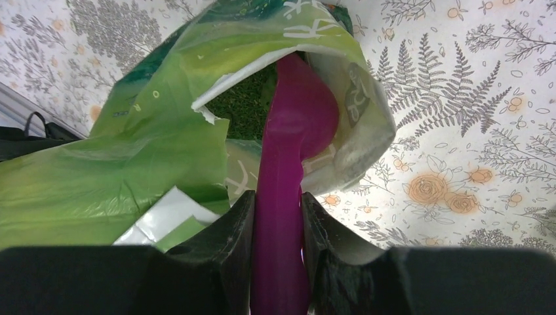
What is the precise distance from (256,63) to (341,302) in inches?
4.14

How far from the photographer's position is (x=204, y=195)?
0.423 ft

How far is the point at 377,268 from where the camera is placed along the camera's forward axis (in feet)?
0.13

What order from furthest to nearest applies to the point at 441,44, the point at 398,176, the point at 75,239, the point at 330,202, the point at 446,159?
the point at 330,202 → the point at 398,176 → the point at 446,159 → the point at 441,44 → the point at 75,239

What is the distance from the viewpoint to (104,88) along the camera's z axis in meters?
0.44

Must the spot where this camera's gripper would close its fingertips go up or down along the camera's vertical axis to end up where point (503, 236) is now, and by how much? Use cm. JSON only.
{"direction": "down", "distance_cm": 7.1}

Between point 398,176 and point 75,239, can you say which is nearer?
point 75,239

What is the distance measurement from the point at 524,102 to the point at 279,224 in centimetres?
29.4

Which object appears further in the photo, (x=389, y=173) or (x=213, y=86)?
(x=389, y=173)

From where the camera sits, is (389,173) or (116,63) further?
(116,63)

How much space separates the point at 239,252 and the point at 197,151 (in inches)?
2.71

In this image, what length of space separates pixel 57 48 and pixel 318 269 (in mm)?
545

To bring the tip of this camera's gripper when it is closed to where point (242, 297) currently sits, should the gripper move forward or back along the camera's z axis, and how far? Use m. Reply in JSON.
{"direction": "back", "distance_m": 0.062}

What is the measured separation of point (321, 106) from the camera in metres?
0.16

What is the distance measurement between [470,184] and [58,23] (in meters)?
0.60

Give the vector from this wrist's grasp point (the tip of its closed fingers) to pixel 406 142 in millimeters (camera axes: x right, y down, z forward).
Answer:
(144, -40, 173)

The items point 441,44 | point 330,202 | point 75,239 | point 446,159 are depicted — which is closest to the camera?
point 75,239

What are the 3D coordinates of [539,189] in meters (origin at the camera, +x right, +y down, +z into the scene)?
(0.275, 0.030, 0.297)

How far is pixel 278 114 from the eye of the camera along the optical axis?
154 millimetres

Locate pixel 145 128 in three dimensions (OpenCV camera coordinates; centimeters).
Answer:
(-7.2, -1.7, 15.2)

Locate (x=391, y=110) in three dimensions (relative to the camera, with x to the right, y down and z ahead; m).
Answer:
(0.123, -0.056, 0.314)

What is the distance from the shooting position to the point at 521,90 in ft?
0.88

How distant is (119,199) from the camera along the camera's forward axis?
0.12 meters

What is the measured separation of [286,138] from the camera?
147 mm

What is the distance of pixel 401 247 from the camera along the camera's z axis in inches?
1.35

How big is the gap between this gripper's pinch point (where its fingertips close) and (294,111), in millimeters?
46

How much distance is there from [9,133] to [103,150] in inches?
4.41
